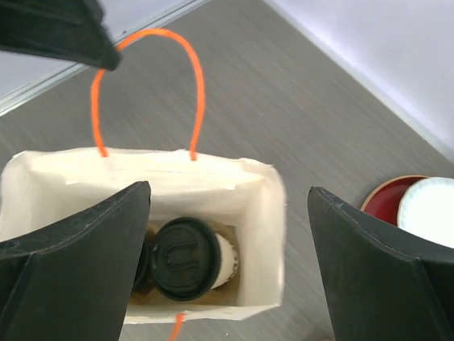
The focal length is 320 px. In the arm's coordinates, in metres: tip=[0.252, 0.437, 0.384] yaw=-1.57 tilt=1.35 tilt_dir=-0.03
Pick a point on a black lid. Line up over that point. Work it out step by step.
Black lid: at (186, 255)
Where the gripper would land: (205, 260)
Gap right in the image: about -0.019 m
Gap up in the image: about 0.007 m
Image right, in the arm's axes = (cos(yaw), sin(yaw)) = (cos(-1.57), sin(-1.57)) = (0.001, -1.000)
Image up, in the arm's axes = (-sin(yaw), cos(yaw)) = (1.000, 0.001)
Move = gap right * image right + gap up * image up = -0.019 * (0.001, -1.000) + 0.007 * (1.000, 0.001) = (0.007, 0.019) m
Goal = tip + move = (0.252, 0.437) + (0.007, 0.019) = (0.259, 0.456) m
Distance to move = sqrt(0.007^2 + 0.019^2) = 0.02025 m
Lined up before moving (within 0.02 m)? 0.02025 >= 0.02, so no
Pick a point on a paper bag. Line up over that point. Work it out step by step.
Paper bag: at (45, 186)
Where the gripper would land: (205, 260)
Gap right in the image: about -0.143 m
Gap up in the image: about 0.045 m
Image right, in the arm's axes = (cos(yaw), sin(yaw)) = (cos(-1.57), sin(-1.57)) = (0.001, -1.000)
Image up, in the arm's axes = (-sin(yaw), cos(yaw)) = (1.000, 0.001)
Move = gap right * image right + gap up * image up = -0.143 * (0.001, -1.000) + 0.045 * (1.000, 0.001) = (0.045, 0.143) m
Goal = tip + move = (0.252, 0.437) + (0.045, 0.143) = (0.297, 0.580) m
Distance to move = sqrt(0.045^2 + 0.143^2) = 0.150 m
Lined up before moving (within 0.02 m)? 0.150 >= 0.02, so no
